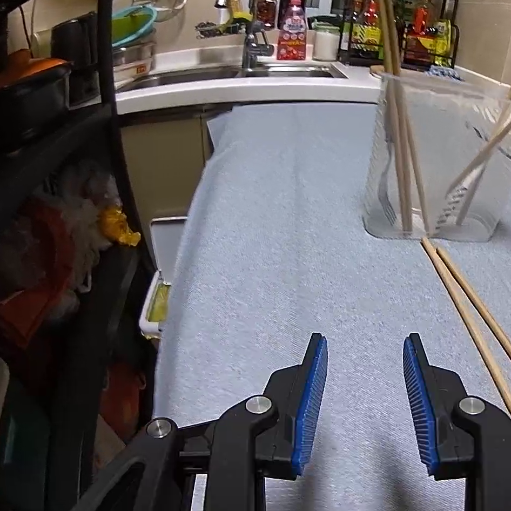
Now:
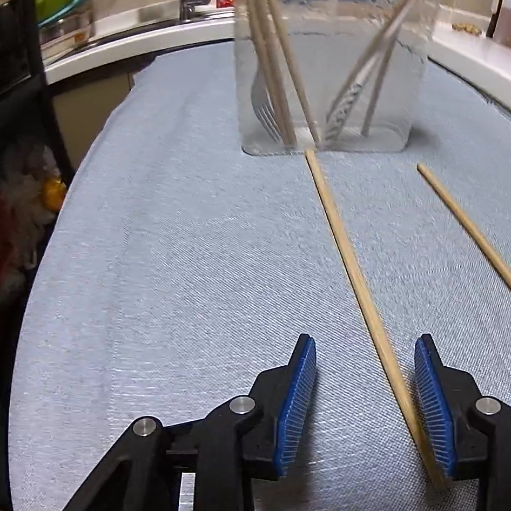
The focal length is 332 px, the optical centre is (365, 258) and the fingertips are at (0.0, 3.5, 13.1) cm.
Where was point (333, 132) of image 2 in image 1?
[441, 224]
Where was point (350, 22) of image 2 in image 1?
[459, 132]
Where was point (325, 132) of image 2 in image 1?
[435, 223]
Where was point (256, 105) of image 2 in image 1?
[381, 194]
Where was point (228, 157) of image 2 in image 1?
[355, 236]
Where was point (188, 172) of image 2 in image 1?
[324, 246]
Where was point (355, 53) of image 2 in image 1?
[465, 162]
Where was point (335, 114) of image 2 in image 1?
[444, 209]
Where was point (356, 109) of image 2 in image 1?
[459, 206]
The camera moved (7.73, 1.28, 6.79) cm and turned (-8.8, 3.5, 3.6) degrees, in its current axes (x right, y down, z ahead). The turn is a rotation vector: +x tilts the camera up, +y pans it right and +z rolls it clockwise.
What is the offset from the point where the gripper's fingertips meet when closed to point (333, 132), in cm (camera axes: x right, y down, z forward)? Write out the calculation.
Same point in image 1: (441, 224)
Lens distortion: small
Without the rotation = (441, 224) rotated by (8.8, -3.5, -3.6) degrees = (418, 168)
Shift in x = 418 - 333 = 85 px
Pixels from centre = 418 - 365 = 53 px
Depth = (focal length · move right - pixels from centre · move ahead) / shift = (332 · 7.73 - 53 · 6.79) / 85 = (2566.36 - 359.87) / 85 = 2206.49 / 85 = 26.0 cm
Right of the camera ≈ -2.7 cm
Down from the camera ≈ -10.4 cm
From the fingertips = (right, down, depth) - fingertips = (-2.7, -10.4, 26.0) - (0.0, 3.5, 13.1) = (-2.7, -13.9, 12.9) cm
Between the fingers? no
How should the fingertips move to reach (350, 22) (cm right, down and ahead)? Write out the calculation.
Same point in image 1: (459, 132)
Lens distortion: too large to triangulate
Depth by eye ≈ 18.6 cm
Right of the camera ≈ -1.1 cm
Down from the camera ≈ -16.2 cm
From the fingertips = (right, down, depth) - fingertips = (-1.1, -16.2, 18.6) - (0.0, 3.5, 13.1) = (-1.1, -19.7, 5.5) cm
Between the fingers? no
